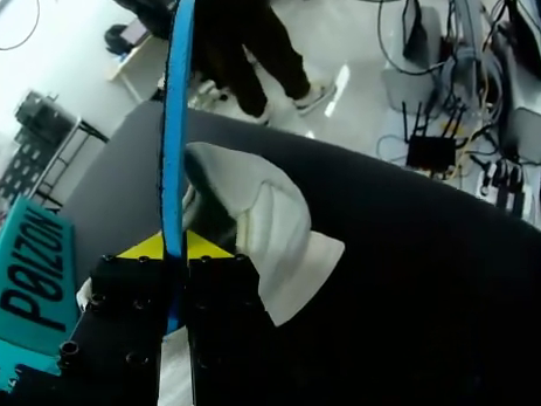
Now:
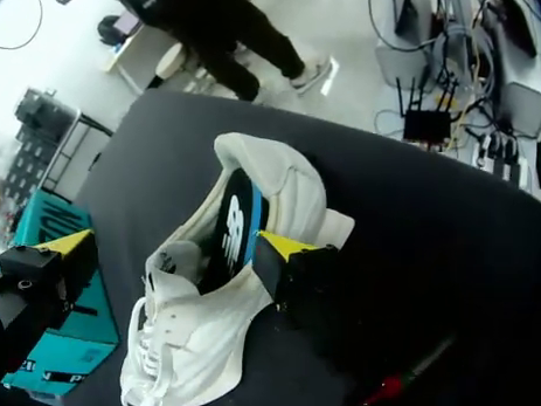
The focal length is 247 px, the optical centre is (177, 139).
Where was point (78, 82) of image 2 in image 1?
[81, 88]
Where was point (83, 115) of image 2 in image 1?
[83, 122]
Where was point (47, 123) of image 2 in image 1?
[47, 127]
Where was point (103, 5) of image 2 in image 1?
[111, 13]
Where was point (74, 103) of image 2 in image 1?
[75, 109]
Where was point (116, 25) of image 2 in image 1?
[122, 34]
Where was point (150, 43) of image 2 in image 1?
[155, 55]
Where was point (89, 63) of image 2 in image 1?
[93, 70]
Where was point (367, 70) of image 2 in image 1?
[372, 93]
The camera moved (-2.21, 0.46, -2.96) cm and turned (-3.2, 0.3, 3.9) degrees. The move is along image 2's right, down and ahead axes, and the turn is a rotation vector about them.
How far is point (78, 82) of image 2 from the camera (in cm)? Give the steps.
Match in image 1: (81, 88)
Lens distortion: too large to triangulate
Depth ≈ 270.3 cm
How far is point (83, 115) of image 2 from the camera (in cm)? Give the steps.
Match in image 1: (83, 122)
Lens distortion: small
With the camera's turn undone = (83, 122) rotated by (3.2, -0.3, -3.9) degrees = (80, 115)
Shift in x = 80 - 83 = -3 px, too small to triangulate
Depth ≈ 267.0 cm
